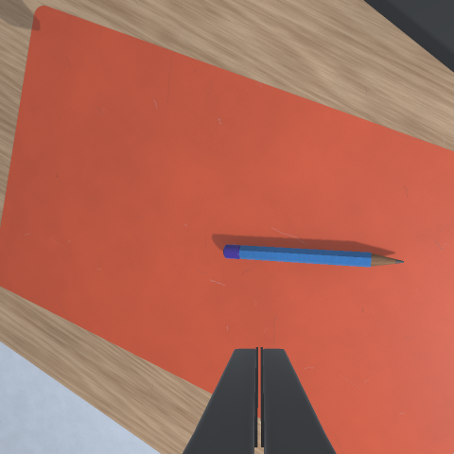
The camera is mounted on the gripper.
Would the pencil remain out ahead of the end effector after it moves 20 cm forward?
No.
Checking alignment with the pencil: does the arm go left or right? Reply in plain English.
That's right.
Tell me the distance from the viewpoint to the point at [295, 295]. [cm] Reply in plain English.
It's 24.2 cm away.
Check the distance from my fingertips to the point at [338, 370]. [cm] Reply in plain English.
Approximately 15.3 cm.
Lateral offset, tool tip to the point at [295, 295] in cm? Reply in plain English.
2.3 cm to the right or so.
